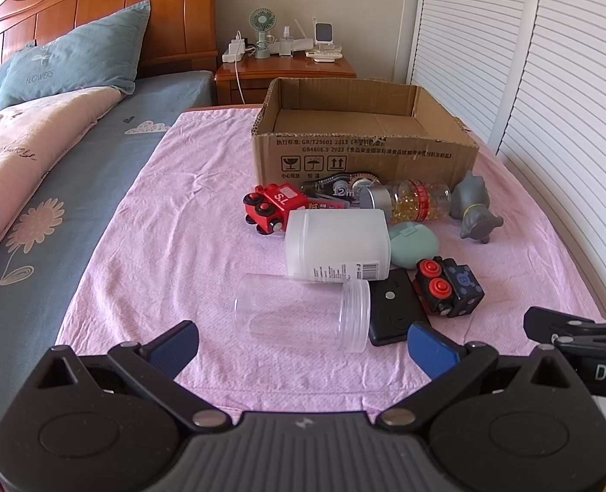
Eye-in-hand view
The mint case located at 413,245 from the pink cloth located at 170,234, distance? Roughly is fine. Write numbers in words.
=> ten inches
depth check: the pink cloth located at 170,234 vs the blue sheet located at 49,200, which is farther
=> the blue sheet
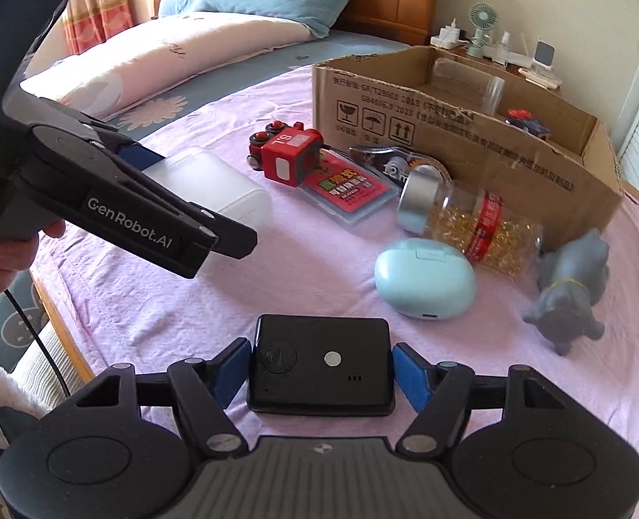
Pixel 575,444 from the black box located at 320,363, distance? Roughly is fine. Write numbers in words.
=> four inches
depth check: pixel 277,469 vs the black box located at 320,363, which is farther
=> the black box located at 320,363
